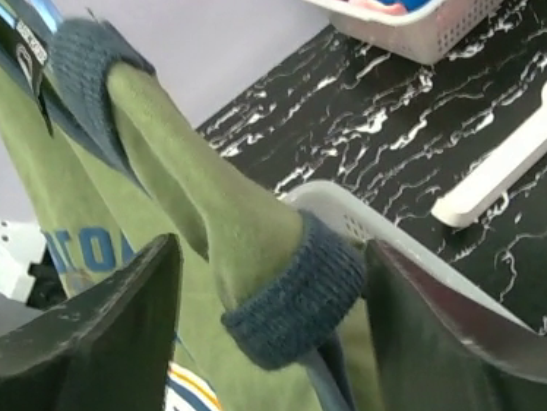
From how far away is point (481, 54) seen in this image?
2.209ft

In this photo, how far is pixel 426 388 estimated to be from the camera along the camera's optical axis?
0.265ft

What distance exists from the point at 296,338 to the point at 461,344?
0.048 m

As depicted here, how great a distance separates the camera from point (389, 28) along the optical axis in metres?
0.655

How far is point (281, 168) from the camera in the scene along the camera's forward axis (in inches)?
27.99

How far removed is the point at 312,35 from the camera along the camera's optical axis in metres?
0.869

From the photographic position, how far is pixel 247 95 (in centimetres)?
84.0

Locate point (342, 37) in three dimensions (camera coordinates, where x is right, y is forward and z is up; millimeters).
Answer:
(101, 824, 246)

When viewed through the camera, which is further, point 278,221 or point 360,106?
point 360,106

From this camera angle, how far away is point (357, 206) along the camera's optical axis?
47.8 centimetres

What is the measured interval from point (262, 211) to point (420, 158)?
20.76 inches

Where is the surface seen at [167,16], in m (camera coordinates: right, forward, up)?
(-0.152, 0.809, 0.271)

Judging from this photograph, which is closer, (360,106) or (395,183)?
(395,183)

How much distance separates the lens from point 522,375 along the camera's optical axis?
2.47 inches

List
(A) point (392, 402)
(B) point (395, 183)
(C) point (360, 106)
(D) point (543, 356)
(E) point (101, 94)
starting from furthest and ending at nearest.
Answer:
(C) point (360, 106)
(B) point (395, 183)
(E) point (101, 94)
(A) point (392, 402)
(D) point (543, 356)

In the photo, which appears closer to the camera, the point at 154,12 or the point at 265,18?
the point at 154,12

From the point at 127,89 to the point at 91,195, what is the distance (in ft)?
0.572

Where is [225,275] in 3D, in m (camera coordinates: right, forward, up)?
(-0.010, 0.122, -0.015)

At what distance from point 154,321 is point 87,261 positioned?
224 millimetres

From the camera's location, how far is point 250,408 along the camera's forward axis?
0.266 meters

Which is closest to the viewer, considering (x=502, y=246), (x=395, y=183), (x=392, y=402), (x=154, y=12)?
(x=392, y=402)

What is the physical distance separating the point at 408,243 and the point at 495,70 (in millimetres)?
323

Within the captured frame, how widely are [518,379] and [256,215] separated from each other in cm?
6.8
